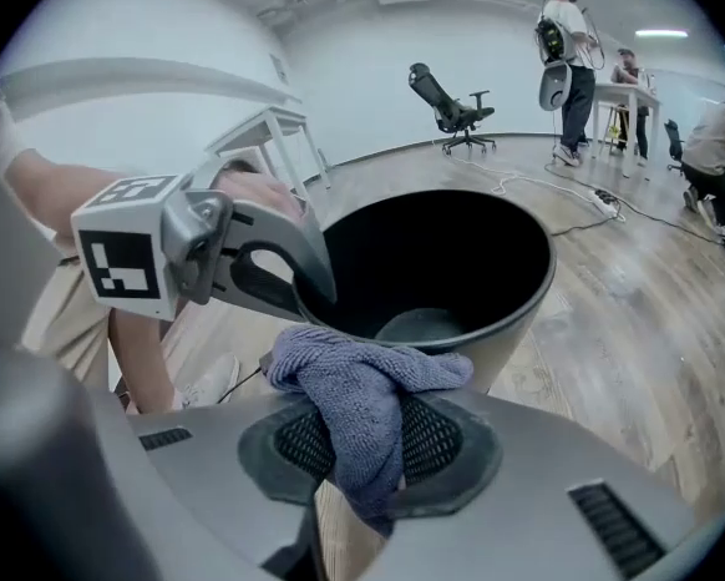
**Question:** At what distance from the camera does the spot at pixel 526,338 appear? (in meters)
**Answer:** 0.264 m

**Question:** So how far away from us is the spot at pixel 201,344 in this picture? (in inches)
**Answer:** 21.9 in

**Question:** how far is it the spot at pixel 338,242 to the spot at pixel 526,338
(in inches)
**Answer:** 13.9 in

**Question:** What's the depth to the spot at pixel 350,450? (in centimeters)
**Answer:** 7.4 cm

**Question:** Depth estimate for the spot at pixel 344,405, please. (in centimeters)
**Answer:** 7.5 cm

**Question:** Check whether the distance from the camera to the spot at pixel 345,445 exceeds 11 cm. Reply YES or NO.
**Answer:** NO

